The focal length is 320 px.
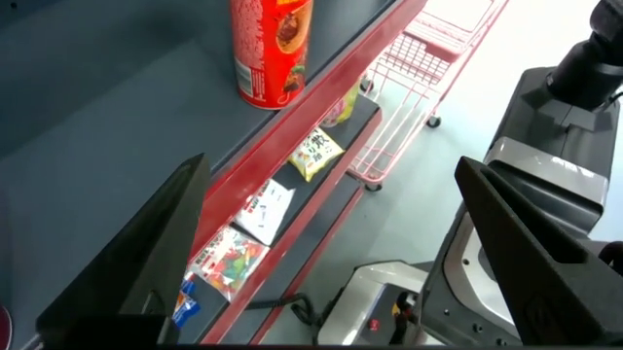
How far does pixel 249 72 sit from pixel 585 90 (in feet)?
1.60

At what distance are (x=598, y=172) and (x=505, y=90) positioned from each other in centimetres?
166.8

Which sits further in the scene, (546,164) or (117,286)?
(546,164)

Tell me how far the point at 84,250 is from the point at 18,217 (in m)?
0.06

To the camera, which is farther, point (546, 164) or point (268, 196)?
point (268, 196)

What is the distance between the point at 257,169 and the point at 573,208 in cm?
40.2

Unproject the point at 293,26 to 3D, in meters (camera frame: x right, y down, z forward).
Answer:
(-0.012, -0.119, 0.247)

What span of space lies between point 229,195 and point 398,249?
110.2cm

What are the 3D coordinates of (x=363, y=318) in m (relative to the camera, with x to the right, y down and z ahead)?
(0.155, 0.394, 0.910)

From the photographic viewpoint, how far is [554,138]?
1.504 feet

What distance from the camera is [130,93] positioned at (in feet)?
1.00

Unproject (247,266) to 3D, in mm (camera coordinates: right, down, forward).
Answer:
(-122, 171, 634)

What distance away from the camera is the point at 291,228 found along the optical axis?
709 mm

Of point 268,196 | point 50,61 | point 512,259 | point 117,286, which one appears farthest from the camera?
point 268,196

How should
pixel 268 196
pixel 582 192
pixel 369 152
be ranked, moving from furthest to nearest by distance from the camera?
pixel 369 152
pixel 268 196
pixel 582 192

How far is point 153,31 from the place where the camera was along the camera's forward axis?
35.4 cm

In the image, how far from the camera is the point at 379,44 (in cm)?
41.5

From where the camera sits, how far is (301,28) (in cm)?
25.2

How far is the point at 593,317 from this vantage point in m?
0.07

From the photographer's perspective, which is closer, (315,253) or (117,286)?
(117,286)

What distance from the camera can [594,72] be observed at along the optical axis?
0.44 meters

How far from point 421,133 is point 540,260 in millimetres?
1585

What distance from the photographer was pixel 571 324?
2.85 inches
